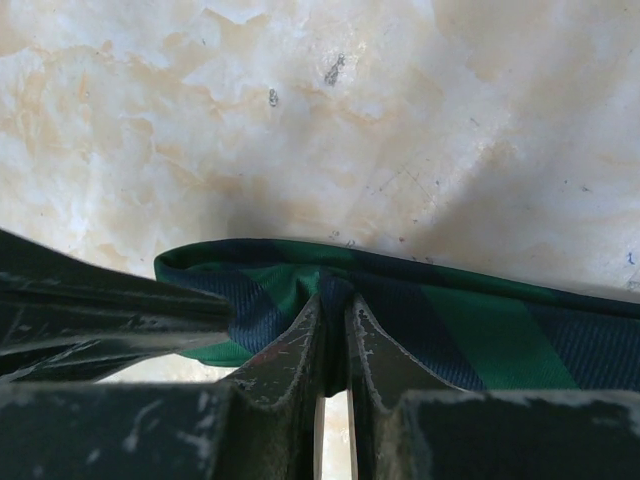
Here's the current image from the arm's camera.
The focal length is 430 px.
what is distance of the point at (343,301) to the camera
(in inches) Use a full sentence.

The distance between the lens and the point at (343,301) is 5.5 in.

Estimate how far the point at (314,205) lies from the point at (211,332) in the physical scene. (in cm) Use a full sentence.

The real-world distance between the point at (211,332) and the point at (314,205) is approximately 5.6 cm.

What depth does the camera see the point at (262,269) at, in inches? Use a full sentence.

From where the picture was taken, the point at (262,269) is about 6.4 in away.

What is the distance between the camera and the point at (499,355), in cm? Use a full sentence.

The camera is separated from the point at (499,355) by 12.3 cm.

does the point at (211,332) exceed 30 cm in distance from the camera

Nope

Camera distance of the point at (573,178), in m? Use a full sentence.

From the lens, the point at (573,178) is about 0.111 m away.

